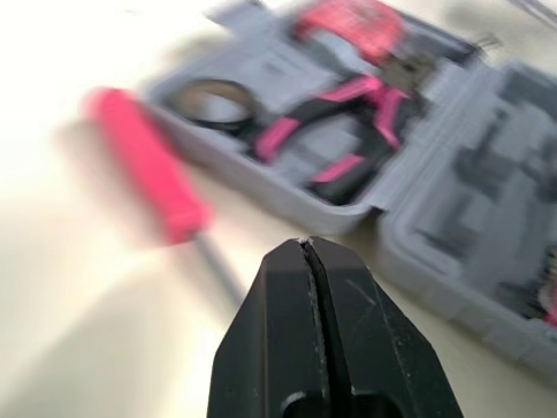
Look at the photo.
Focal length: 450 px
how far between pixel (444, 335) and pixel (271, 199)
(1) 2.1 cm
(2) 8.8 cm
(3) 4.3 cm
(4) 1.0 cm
2
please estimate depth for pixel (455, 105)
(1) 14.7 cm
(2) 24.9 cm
2
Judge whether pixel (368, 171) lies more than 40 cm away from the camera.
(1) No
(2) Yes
1
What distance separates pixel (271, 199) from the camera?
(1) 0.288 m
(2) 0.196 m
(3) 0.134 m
2
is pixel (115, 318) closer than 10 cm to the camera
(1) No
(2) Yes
1
